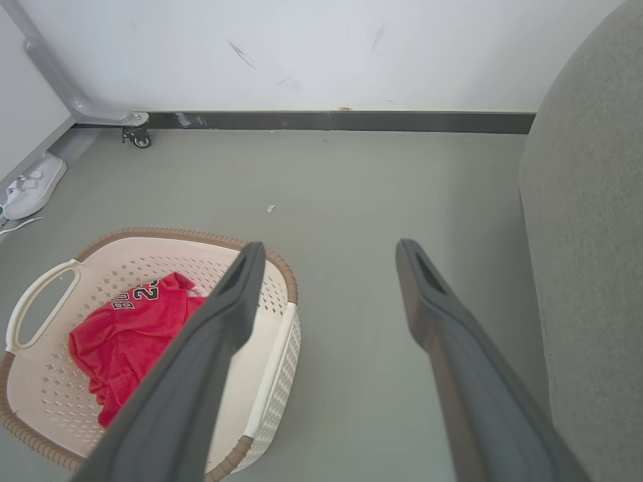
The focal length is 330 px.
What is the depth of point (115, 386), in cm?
36.3
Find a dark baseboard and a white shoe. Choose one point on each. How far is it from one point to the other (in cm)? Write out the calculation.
Dark baseboard: pixel (489, 122), depth ~ 60.5 cm
White shoe: pixel (31, 189), depth ~ 67.3 cm
Difference across the image ~ 92.2 cm
Depth difference = 67.3 - 60.5 = 6.8 cm
Distance = sqrt(difference across the image**2 + depth difference**2) = sqrt(92.2**2 + 6.8**2) = 92.5 cm
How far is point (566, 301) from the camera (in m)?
0.253
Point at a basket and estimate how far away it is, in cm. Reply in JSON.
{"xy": [45, 407], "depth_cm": 32.6}
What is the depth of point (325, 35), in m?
0.542
